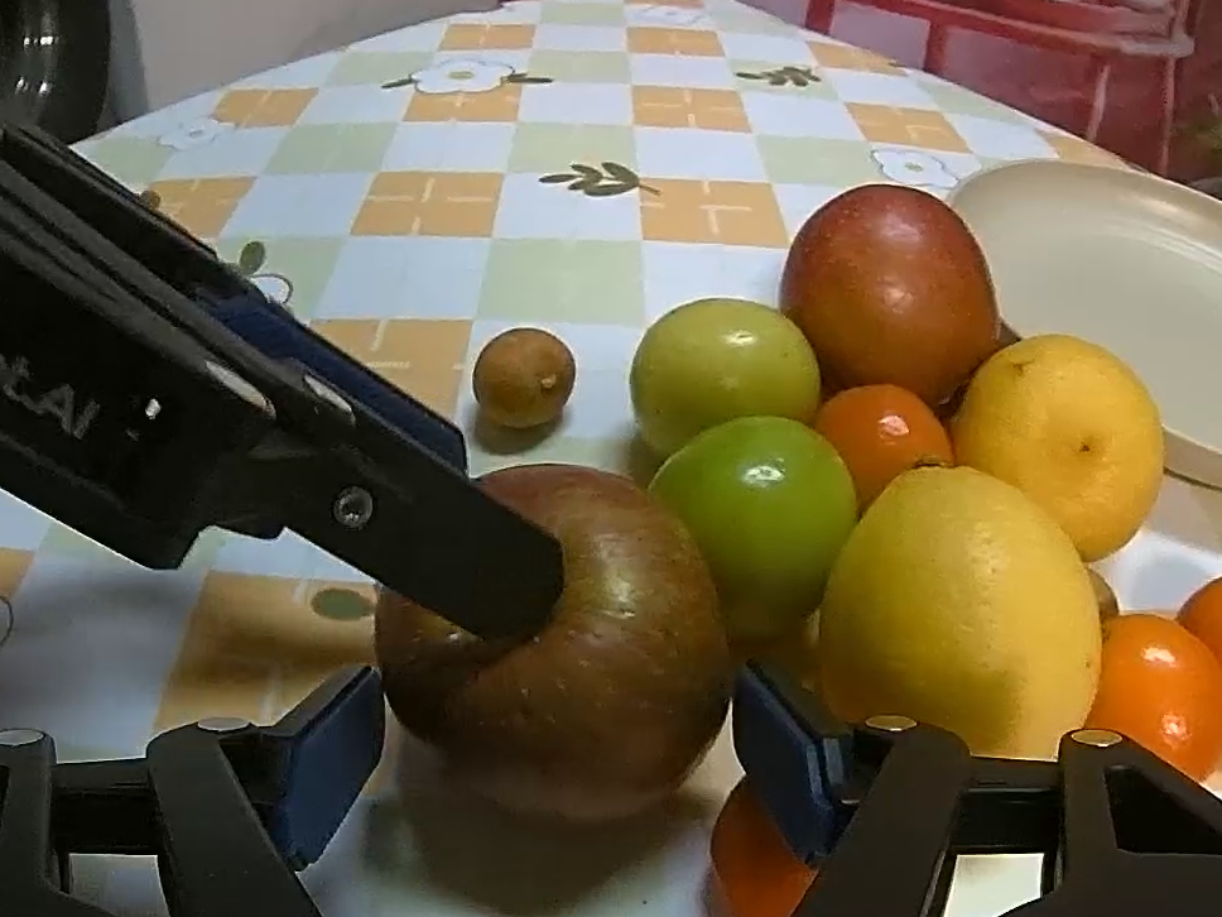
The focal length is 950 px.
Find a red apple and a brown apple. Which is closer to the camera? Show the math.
Red apple: pixel (886, 273), depth ≈ 22.1 cm
Brown apple: pixel (591, 719), depth ≈ 12.4 cm
Comparison: 12.4 < 22.1
Closer to the camera: brown apple
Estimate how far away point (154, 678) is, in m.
0.20
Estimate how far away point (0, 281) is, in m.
0.07
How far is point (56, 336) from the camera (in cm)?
7.4
